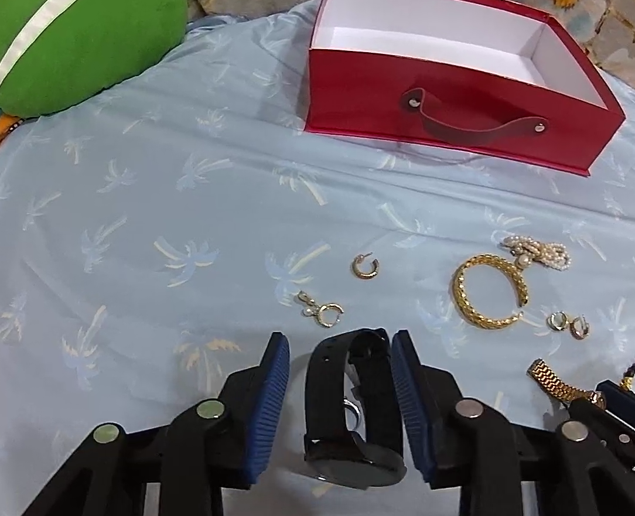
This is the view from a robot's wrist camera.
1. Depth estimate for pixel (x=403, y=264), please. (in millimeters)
~247 millimeters.
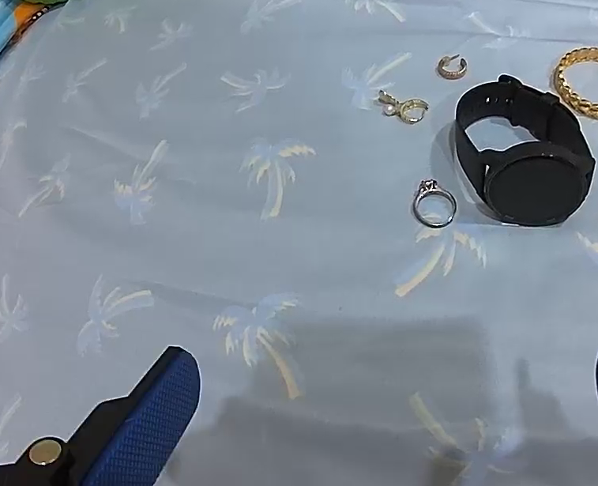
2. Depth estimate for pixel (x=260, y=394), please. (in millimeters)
~201 millimeters.
